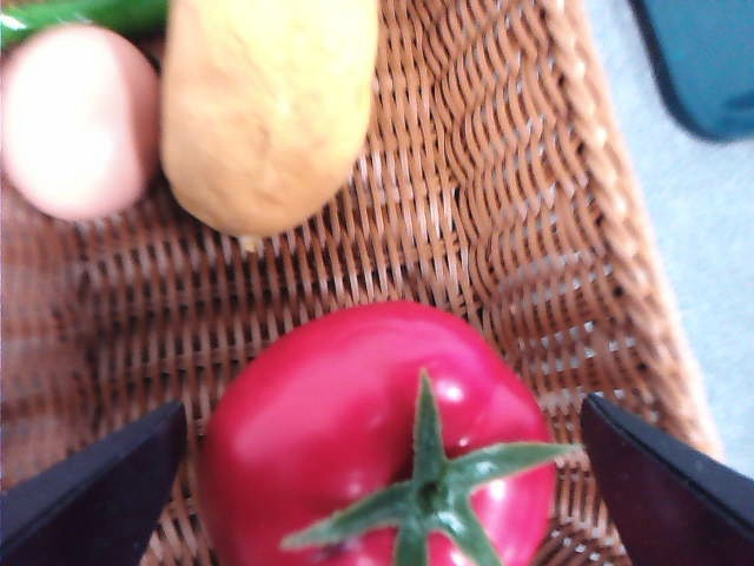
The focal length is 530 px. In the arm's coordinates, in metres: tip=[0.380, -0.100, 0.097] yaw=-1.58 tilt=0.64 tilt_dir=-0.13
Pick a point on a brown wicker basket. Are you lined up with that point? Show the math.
Brown wicker basket: at (488, 206)
Spot straight below the gripper: (390, 412)
Offset right in the image ≈ 0.039 m
Offset up in the image ≈ 0.071 m
Image right, in the arm's axes = (cos(yaw), sin(yaw)) = (cos(-1.58), sin(-1.58)) = (-0.009, -1.000)
Image up, in the arm's axes = (-sin(yaw), cos(yaw)) = (1.000, -0.009)
Move = offset right × image right + offset up × image up = 0.039 × (-0.009, -1.000) + 0.071 × (1.000, -0.009) = (0.071, -0.040) m
Target = tip + move = (0.380, -0.100) + (0.071, -0.040) = (0.451, -0.140) m
Distance to move = √(0.071² + (-0.040)²) = 0.081 m
Lined up (within 0.02 m)? 0.081 ≥ 0.02, so no
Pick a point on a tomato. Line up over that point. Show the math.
Tomato: at (310, 429)
Spot straight below the gripper: (390, 412)
Offset right in the image ≈ -0.017 m
Offset up in the image ≈ -0.004 m
Image right, in the arm's axes = (cos(yaw), sin(yaw)) = (cos(-1.58), sin(-1.58)) = (-0.009, -1.000)
Image up, in the arm's axes = (-sin(yaw), cos(yaw)) = (1.000, -0.009)
Move = offset right × image right + offset up × image up = -0.017 × (-0.009, -1.000) + (-0.004) × (1.000, -0.009) = (-0.004, 0.017) m
Target = tip + move = (0.380, -0.100) + (-0.004, 0.017) = (0.376, -0.083) m
Distance to move = √((-0.004)² + 0.017²) = 0.017 m
Lined up already (within 0.02 m)? 0.017 < 0.02, so yes
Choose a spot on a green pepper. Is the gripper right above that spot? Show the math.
Green pepper: at (130, 20)
Spot straight below the gripper: (390, 412)
Offset right in the image ≈ -0.081 m
Offset up in the image ≈ 0.124 m
Image right, in the arm's axes = (cos(yaw), sin(yaw)) = (cos(-1.58), sin(-1.58)) = (-0.009, -1.000)
Image up, in the arm's axes = (-sin(yaw), cos(yaw)) = (1.000, -0.009)
Move = offset right × image right + offset up × image up = -0.081 × (-0.009, -1.000) + 0.124 × (1.000, -0.009) = (0.125, 0.080) m
Target = tip + move = (0.380, -0.100) + (0.125, 0.080) = (0.505, -0.020) m
Distance to move = √(0.125² + 0.080²) = 0.148 m
Lined up (within 0.02 m)? 0.148 ≥ 0.02, so no
